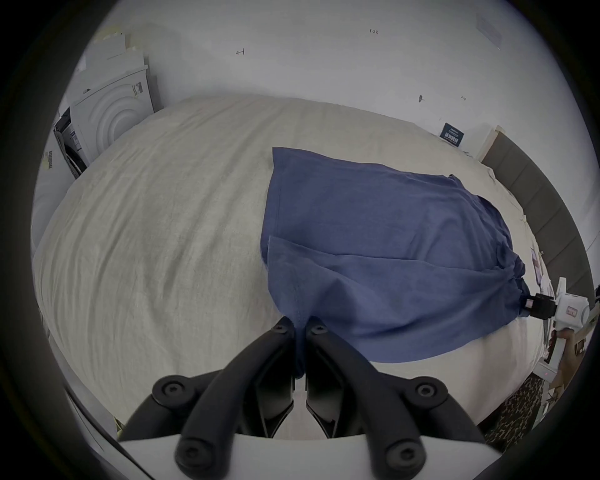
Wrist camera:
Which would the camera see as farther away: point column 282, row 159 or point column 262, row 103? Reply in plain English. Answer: Point column 262, row 103, by depth.
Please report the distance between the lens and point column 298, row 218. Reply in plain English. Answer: Depth: 234 millimeters.
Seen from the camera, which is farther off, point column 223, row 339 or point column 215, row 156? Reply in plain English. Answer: I think point column 215, row 156.
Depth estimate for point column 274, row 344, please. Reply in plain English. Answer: Estimated at 75 millimeters.
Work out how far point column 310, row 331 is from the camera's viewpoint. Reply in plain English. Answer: Depth: 86 millimeters.
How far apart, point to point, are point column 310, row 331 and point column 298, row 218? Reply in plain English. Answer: approx 167 millimeters
